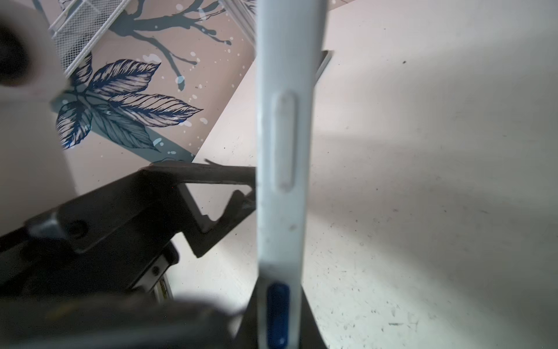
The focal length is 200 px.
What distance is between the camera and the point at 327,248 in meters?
0.23

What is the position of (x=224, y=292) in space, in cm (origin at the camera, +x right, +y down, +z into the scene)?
(-8.3, 17.5, 30.2)

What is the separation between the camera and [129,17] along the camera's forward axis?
0.51 meters

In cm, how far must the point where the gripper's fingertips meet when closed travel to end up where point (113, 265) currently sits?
8.2

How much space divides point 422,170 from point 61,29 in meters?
0.71

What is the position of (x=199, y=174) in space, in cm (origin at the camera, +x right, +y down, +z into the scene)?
(-4.8, 0.2, 12.0)

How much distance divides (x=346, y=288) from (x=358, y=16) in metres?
0.47

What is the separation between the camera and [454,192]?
18.4 centimetres

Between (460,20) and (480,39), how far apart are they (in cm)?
5.0

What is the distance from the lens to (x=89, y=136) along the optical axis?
51.5 centimetres

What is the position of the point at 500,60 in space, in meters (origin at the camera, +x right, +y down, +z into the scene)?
(0.238, -0.111, 0.210)

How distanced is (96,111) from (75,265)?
1.995 feet

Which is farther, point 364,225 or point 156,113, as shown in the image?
point 156,113

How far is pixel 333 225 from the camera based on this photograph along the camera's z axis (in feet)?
0.79

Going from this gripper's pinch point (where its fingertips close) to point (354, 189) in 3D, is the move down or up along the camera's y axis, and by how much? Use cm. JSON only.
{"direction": "up", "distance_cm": 2.9}

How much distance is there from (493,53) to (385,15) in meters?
0.20

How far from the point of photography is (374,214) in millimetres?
219

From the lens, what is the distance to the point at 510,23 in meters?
0.22

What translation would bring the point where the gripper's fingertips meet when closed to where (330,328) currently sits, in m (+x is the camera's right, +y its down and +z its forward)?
(0.053, 0.098, 0.103)

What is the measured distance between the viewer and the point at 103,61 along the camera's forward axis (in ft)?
1.64

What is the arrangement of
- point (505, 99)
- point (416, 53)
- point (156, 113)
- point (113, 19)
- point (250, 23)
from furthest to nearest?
1. point (250, 23)
2. point (156, 113)
3. point (113, 19)
4. point (416, 53)
5. point (505, 99)

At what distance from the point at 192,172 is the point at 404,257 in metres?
0.20

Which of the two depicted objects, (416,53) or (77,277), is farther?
(416,53)

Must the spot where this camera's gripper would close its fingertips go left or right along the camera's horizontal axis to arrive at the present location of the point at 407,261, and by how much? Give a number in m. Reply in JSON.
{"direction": "right", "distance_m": 0.122}

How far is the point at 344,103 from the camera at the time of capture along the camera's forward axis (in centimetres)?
32.3

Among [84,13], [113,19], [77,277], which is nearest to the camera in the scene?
[77,277]
